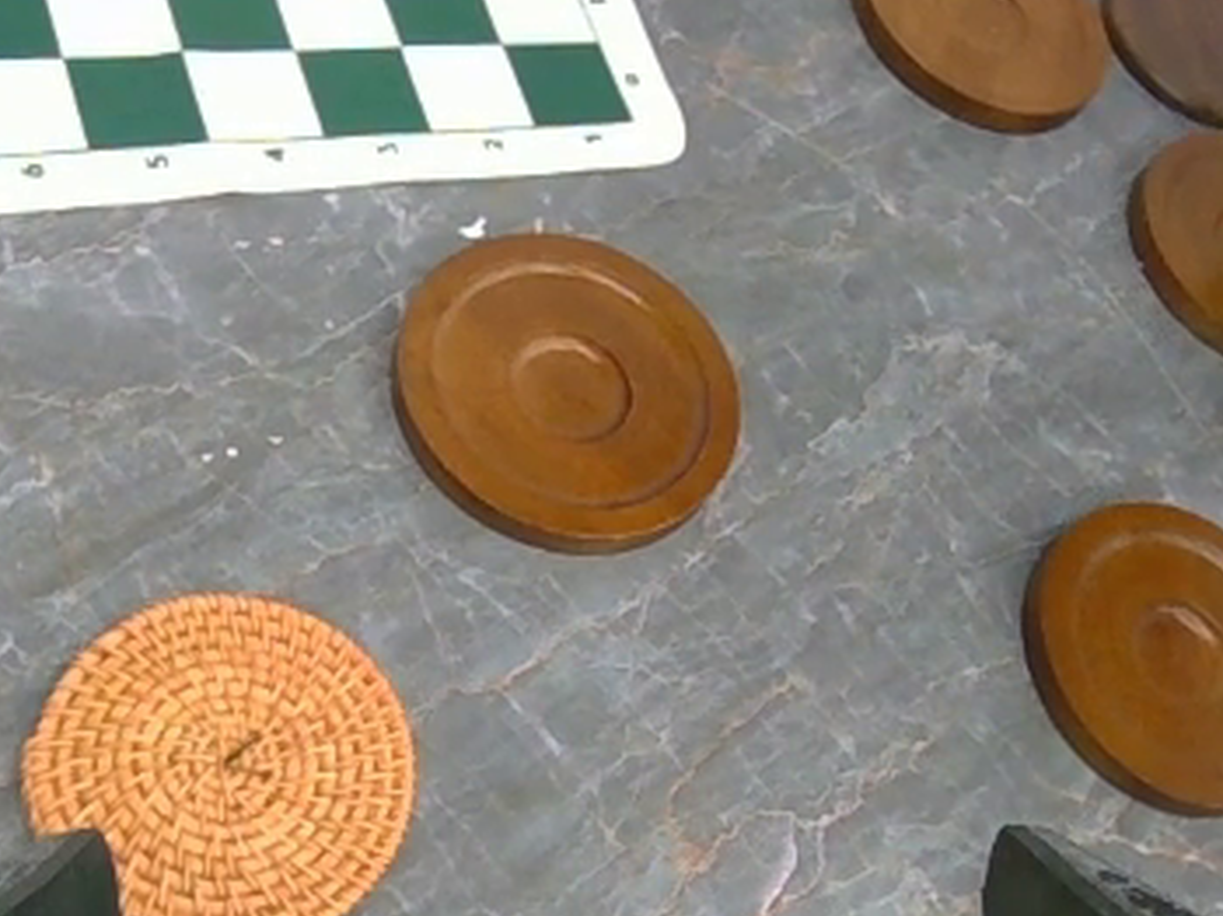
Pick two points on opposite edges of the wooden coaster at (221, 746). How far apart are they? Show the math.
Physical size ≈ 9.6 cm
Edges: (96, 641), (355, 901)
Size in the image = sqrt((355 - 96)^2 + (901 - 641)^2) = 367 px
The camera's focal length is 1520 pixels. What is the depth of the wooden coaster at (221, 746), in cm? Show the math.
Depth = focal length * physical size / size in the image = 1520 * 9.6 / 367 = 39.8 cm
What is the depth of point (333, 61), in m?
0.497
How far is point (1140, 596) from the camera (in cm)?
50.0
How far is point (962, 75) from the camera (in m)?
0.576
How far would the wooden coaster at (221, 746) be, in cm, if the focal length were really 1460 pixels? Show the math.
Depth = focal length * physical size / size in the image = 1460 * 9.6 / 367 = 38.2 cm
